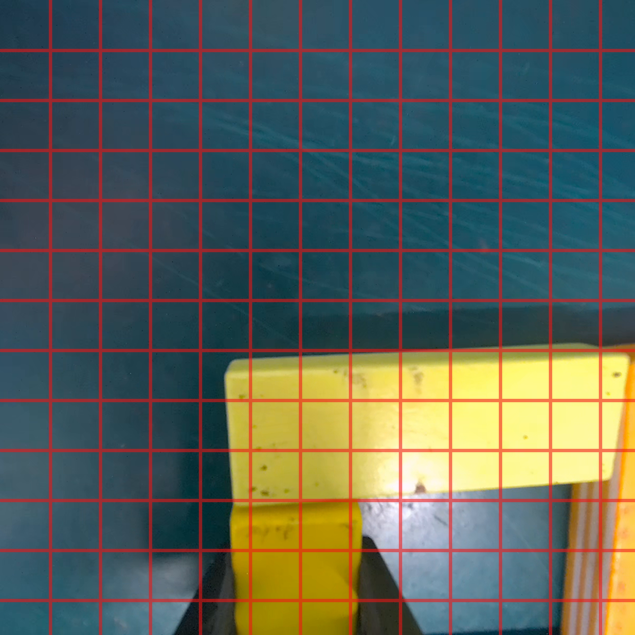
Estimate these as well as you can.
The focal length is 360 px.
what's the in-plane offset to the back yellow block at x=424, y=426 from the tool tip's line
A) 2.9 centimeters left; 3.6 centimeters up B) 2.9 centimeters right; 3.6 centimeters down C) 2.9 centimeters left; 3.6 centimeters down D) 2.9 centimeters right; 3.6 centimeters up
D) 2.9 centimeters right; 3.6 centimeters up
